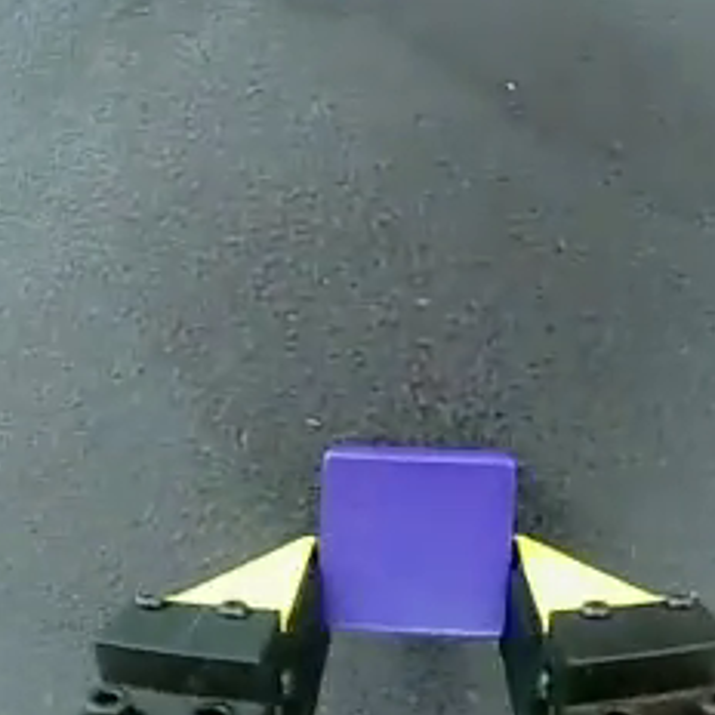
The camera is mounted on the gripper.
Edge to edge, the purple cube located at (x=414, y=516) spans 2.9 cm.
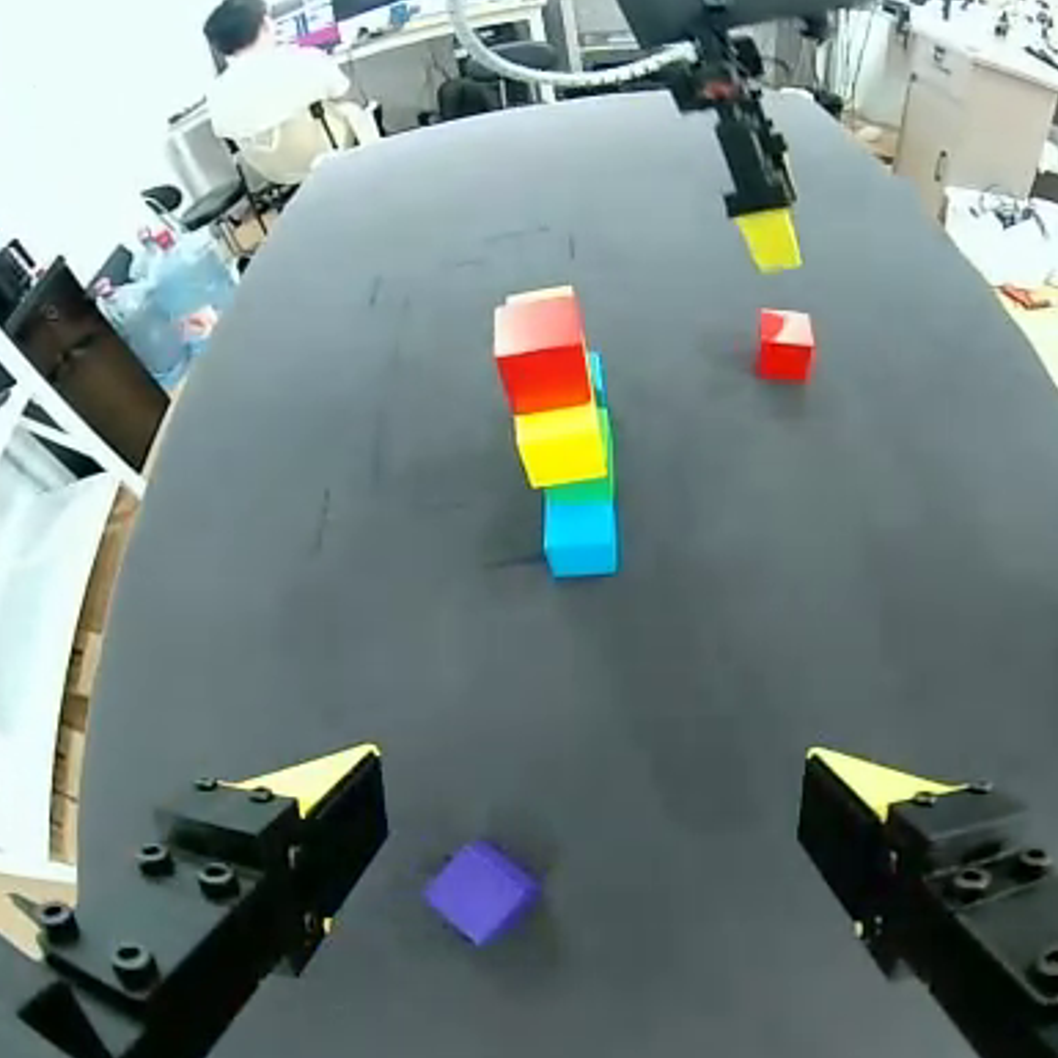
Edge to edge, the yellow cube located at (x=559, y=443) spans 3.0 cm.
